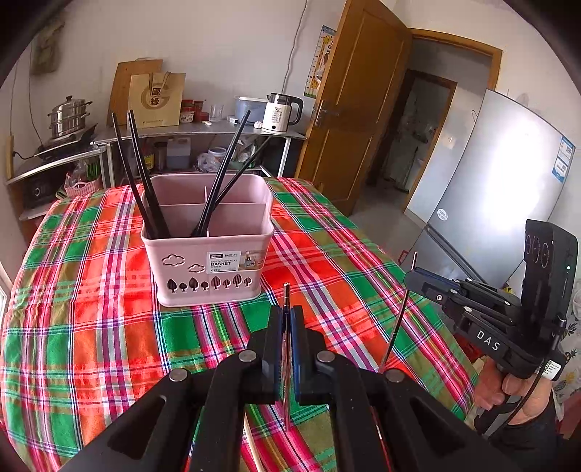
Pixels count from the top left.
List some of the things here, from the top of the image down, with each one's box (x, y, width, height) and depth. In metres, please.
beige paper bag: [128, 72, 58, 56], 0.805 m
white electric kettle: [262, 93, 41, 41], 1.066 m
drinking glass: [210, 104, 13, 18], 1.164 m
black chopstick: [127, 109, 44, 130], 0.228 m
black chopstick: [193, 110, 58, 127], 0.239 m
black chopstick: [111, 112, 47, 127], 0.211 m
pink plastic bin: [141, 173, 133, 134], 0.250 m

